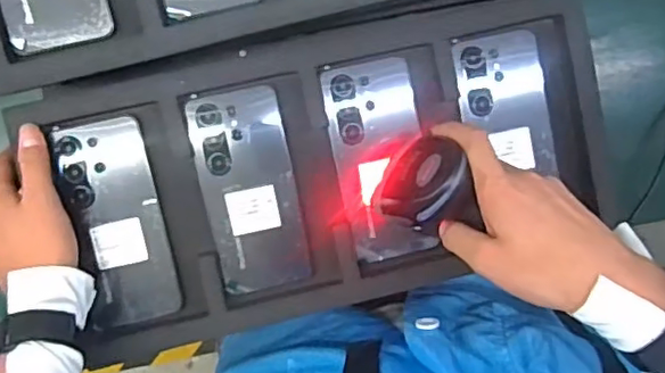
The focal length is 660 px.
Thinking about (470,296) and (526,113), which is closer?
(526,113)

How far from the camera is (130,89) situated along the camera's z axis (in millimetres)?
537

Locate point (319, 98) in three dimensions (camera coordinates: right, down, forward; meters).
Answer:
(-0.011, -0.074, 0.552)

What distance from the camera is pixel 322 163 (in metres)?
0.56

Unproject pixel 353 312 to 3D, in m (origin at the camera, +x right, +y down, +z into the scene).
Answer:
(0.022, 0.129, 0.676)

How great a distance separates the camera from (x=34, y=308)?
1.537 ft

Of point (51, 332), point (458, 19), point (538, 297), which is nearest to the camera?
point (538, 297)

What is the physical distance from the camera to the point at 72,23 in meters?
0.50

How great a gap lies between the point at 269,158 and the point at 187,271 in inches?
4.61

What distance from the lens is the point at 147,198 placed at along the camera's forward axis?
54.8cm

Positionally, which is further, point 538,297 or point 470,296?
point 470,296

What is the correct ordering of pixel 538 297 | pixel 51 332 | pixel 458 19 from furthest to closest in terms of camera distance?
pixel 458 19 > pixel 51 332 > pixel 538 297

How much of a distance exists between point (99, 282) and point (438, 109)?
31.9 centimetres

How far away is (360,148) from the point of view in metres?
0.56

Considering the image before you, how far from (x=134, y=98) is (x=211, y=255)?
14.4cm

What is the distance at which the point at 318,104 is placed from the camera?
0.55m

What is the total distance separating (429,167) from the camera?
0.46 metres

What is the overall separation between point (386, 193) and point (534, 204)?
0.350 feet

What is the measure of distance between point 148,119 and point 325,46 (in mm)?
158

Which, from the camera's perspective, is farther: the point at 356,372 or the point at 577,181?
the point at 577,181

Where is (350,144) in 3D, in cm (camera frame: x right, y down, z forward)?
(1.5, -3.5, 56.0)

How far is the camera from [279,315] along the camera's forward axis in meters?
0.56

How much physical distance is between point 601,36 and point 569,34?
14.8 cm
